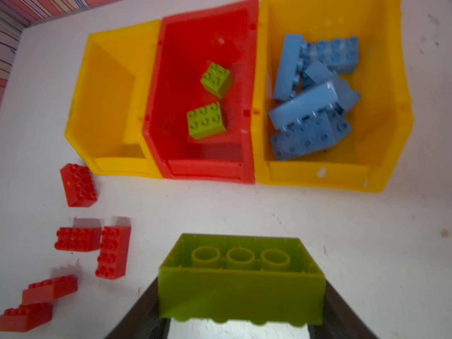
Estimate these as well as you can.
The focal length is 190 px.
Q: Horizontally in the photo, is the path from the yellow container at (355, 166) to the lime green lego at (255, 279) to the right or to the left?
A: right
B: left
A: B
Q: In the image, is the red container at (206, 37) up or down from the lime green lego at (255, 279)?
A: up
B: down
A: A
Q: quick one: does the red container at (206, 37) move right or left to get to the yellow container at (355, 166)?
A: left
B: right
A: B
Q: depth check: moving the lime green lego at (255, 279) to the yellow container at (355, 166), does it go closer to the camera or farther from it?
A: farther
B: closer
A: A
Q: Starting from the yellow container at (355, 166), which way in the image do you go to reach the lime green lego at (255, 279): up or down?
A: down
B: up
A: A
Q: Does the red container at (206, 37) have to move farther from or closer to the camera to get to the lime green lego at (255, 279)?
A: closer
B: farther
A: A
